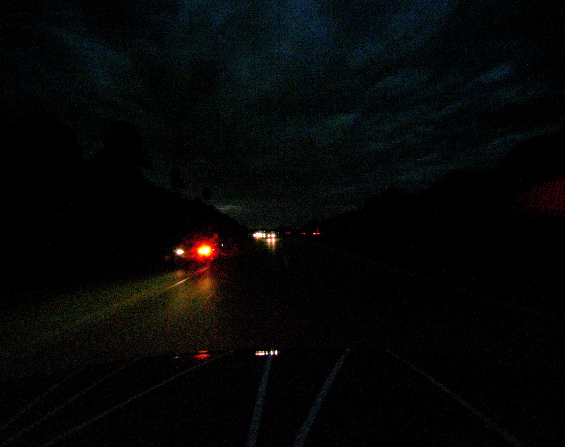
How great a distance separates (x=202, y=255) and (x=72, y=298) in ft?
19.4

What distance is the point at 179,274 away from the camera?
9.44 meters

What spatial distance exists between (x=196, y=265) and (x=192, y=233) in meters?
52.2

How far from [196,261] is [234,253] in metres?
6.89

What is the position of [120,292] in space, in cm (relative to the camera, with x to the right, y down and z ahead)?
(-488, 208, 655)

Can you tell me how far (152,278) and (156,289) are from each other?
2026 millimetres

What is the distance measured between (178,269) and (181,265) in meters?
1.28

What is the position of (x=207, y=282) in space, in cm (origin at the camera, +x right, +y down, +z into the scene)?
(-262, 207, 774)

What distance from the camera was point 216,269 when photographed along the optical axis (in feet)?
34.9

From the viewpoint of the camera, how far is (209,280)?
8.18 metres

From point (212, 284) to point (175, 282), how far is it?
5.25 ft

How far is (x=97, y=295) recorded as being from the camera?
6.31 metres

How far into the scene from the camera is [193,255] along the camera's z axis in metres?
11.5

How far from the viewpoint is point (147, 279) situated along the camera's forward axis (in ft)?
27.8

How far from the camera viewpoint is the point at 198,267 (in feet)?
38.0

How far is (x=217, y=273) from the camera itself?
9.52 meters

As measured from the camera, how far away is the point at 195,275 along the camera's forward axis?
915 cm

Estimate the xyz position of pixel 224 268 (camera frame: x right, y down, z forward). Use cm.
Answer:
(-283, 219, 1090)
